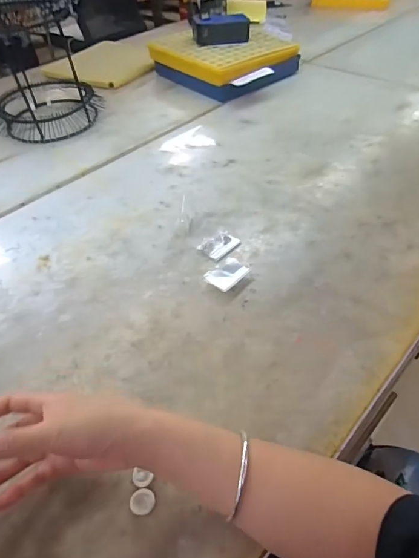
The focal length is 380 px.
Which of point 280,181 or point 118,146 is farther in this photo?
point 118,146

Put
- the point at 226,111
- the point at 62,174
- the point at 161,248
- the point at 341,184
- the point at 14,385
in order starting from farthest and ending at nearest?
the point at 226,111
the point at 62,174
the point at 341,184
the point at 161,248
the point at 14,385

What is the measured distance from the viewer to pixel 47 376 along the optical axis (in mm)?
407

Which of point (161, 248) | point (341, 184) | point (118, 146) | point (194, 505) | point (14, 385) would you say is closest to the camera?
point (194, 505)

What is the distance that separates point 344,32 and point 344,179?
0.789 metres

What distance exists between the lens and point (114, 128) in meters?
0.797

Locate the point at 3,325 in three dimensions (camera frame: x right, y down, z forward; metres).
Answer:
(-0.249, 0.057, 0.462)

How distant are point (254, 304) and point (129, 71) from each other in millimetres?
821

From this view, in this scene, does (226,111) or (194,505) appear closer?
(194,505)

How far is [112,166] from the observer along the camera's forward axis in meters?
0.703

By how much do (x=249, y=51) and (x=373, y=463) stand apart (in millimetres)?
886

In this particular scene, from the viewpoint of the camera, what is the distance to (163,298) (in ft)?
1.562

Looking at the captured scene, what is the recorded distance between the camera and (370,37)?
1.099m

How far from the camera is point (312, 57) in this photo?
103.2 cm

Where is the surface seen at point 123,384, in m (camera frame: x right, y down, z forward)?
(-0.090, 0.110, 0.395)

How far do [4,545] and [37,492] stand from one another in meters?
0.040

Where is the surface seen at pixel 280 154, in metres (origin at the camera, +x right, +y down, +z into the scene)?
(0.131, -0.229, 0.701)

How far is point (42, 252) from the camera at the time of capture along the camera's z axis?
0.554 metres

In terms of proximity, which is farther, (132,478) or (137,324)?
(137,324)

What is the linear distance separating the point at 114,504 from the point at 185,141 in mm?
629

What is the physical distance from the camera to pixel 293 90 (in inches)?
35.37

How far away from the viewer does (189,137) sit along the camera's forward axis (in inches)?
29.85

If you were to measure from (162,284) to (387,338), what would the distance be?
27.4 centimetres
